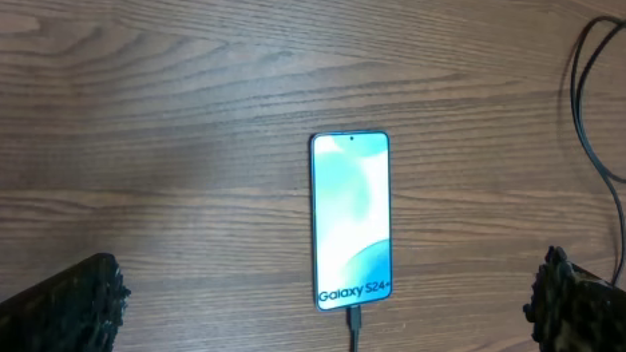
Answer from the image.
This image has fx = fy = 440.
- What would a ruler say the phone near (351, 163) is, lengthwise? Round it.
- About 16 cm.
